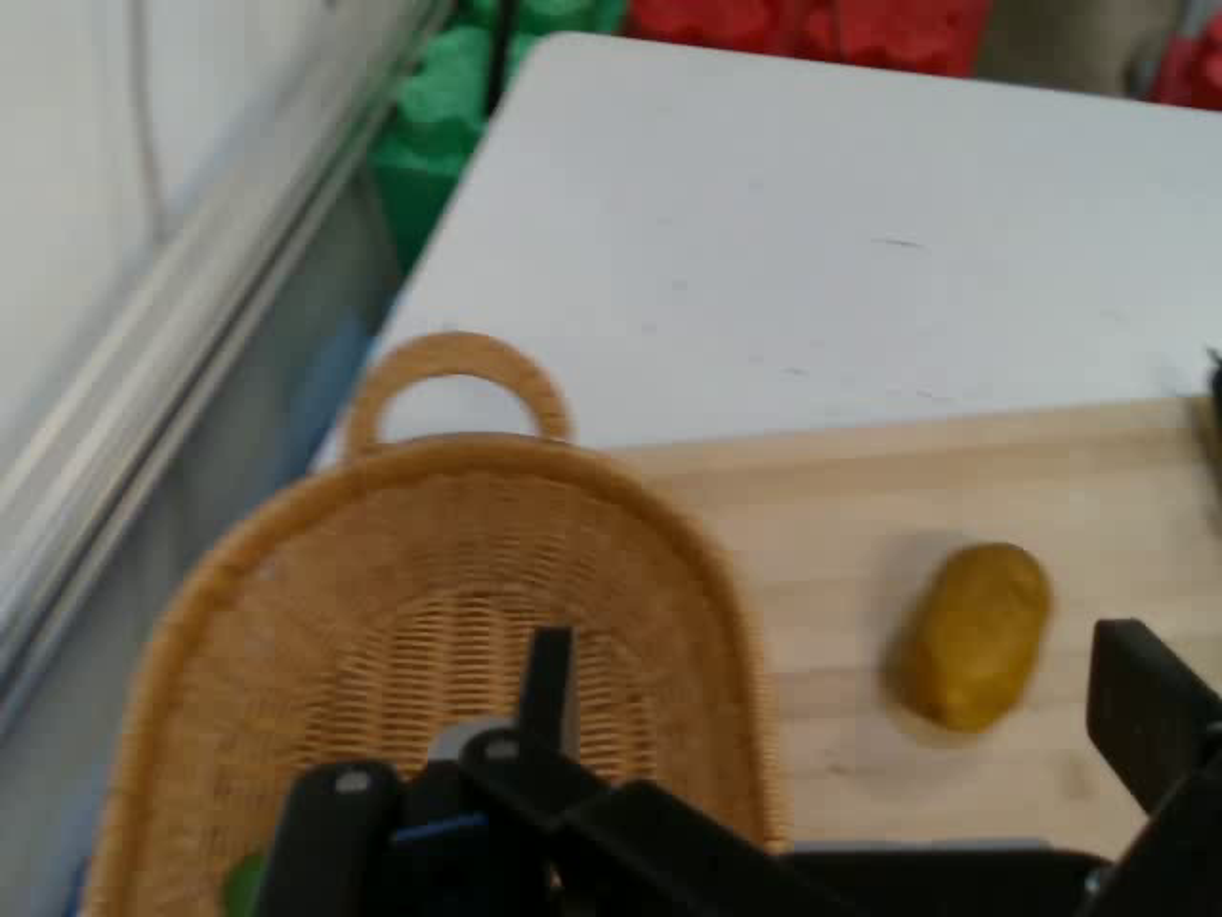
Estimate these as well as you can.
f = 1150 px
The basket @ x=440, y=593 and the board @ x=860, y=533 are 215 millimeters apart.
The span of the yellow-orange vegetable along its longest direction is 89 millimeters.
